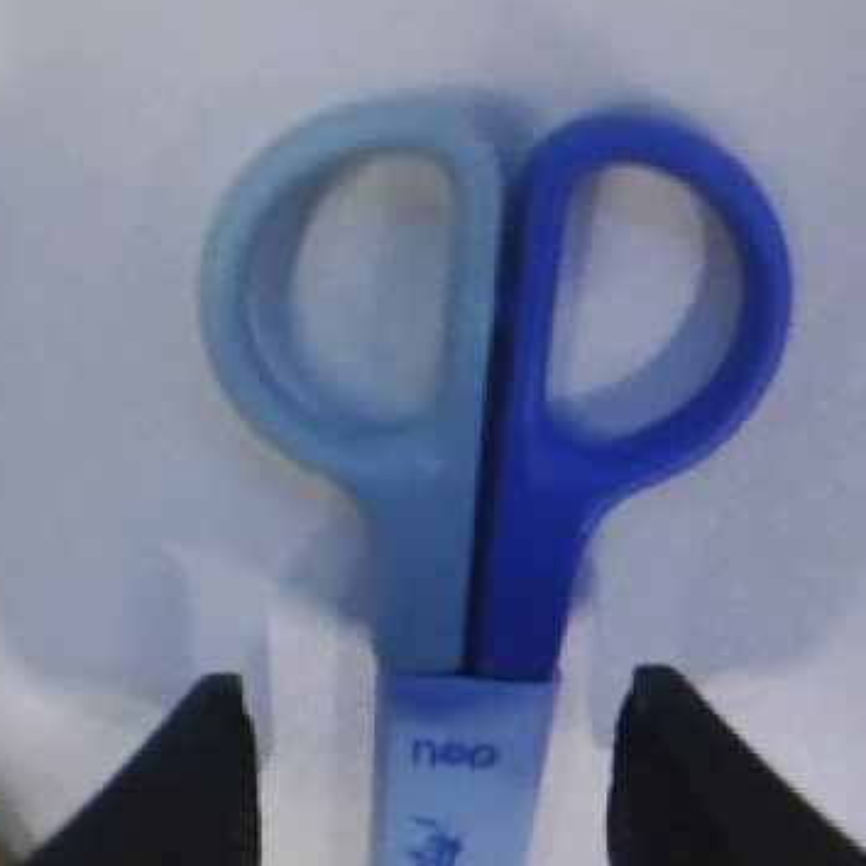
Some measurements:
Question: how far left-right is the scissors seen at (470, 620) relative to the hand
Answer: right 0.4 cm

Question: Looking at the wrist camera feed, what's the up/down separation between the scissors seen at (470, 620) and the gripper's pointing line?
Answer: up 1.0 cm

